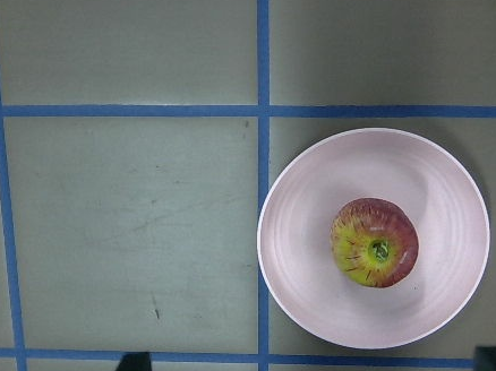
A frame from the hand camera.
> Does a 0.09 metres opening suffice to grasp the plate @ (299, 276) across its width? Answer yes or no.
No.
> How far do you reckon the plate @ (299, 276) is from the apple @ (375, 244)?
10.3 centimetres.
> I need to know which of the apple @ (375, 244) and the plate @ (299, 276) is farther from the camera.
The plate.
